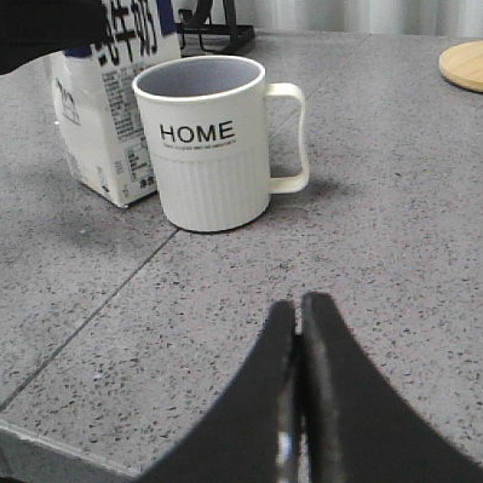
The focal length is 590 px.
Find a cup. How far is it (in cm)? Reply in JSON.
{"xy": [211, 144], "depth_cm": 35.9}
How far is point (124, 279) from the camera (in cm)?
35.8
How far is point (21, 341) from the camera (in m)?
0.318
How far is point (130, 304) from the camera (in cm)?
33.8
